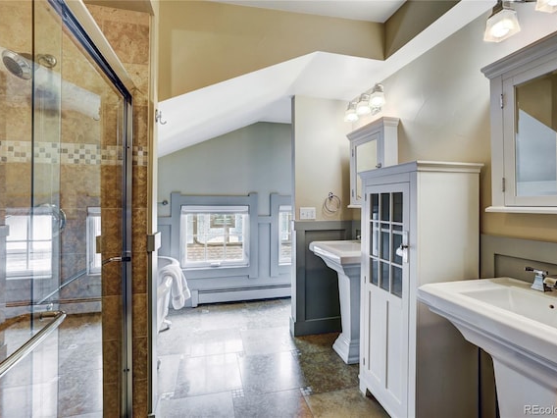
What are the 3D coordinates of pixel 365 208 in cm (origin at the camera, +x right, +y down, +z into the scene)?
(59, 0, 188)

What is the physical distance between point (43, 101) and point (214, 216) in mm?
2502

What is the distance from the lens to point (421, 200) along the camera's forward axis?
1.39 metres

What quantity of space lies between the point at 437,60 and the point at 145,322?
2.42 meters

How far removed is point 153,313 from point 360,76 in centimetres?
233

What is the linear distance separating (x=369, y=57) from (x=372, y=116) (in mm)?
580

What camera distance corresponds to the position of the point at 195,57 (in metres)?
1.79

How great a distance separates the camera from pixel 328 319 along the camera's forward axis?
8.99 feet

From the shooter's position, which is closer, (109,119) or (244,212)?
(109,119)

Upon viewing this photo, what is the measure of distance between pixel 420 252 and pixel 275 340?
66.9 inches

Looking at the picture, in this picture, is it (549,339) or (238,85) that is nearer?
(549,339)

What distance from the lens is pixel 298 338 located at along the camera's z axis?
2.61 metres

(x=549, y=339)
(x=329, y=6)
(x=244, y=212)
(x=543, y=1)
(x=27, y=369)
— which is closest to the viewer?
(x=549, y=339)

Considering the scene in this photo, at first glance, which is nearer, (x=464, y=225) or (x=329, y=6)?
(x=464, y=225)

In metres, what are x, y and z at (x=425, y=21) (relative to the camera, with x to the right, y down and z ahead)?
(0.87, -1.12, 1.65)

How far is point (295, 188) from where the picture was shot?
265 cm

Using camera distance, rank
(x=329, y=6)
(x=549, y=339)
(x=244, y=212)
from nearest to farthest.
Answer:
1. (x=549, y=339)
2. (x=329, y=6)
3. (x=244, y=212)

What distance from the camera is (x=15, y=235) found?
1.27 m

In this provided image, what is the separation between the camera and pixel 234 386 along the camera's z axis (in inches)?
75.6

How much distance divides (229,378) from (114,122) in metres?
1.87

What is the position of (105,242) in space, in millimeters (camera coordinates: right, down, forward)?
(-931, 182, 1456)

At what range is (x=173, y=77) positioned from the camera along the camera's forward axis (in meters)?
1.75

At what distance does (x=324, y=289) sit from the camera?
8.98 feet
